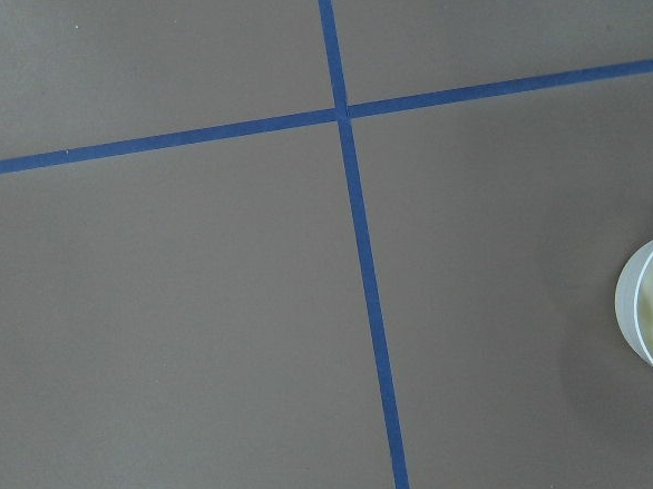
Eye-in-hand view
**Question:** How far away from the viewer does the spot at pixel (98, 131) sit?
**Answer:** 0.388 m.

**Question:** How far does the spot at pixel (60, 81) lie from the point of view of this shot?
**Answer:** 0.389 m.

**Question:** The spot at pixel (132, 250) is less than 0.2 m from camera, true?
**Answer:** No.

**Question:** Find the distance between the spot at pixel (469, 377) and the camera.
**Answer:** 0.382 m.

